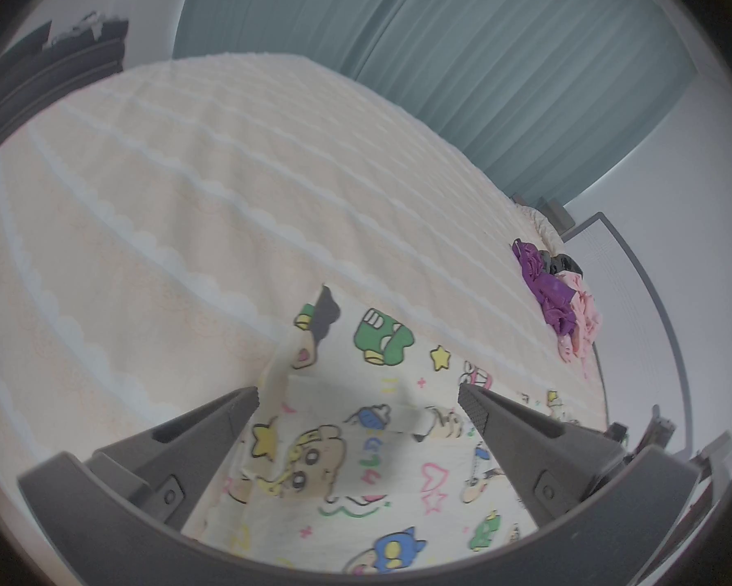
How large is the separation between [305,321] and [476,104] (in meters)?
1.51

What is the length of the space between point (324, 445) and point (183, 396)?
3.23 inches

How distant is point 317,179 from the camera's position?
220mm

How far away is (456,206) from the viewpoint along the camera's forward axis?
0.41m

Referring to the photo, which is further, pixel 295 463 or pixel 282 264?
pixel 282 264

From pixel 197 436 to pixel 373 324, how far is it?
0.436ft

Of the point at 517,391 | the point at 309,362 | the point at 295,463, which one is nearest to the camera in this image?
the point at 295,463

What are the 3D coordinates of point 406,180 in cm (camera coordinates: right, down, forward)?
(7.2, -19.5, 34.1)

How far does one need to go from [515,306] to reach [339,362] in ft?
1.19

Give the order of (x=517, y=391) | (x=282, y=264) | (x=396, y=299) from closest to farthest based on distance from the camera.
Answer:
(x=282, y=264)
(x=396, y=299)
(x=517, y=391)

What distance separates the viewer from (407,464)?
0.12 metres

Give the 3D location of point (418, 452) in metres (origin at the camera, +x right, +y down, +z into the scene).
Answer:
(0.037, 0.111, 0.126)

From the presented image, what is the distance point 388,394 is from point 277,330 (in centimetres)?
8.8

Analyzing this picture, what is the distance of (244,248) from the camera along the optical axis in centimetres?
14.1

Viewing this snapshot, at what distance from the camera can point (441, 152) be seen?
25.59 inches

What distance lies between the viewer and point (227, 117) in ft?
0.65

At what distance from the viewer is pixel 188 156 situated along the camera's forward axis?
144 millimetres

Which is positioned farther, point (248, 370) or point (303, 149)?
point (303, 149)

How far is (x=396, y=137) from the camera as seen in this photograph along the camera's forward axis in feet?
1.52

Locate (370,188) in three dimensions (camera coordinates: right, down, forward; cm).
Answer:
(0.7, -13.9, 26.7)

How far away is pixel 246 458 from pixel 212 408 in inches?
1.91

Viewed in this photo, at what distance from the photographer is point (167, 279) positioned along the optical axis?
103mm

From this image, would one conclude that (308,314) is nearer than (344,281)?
Yes
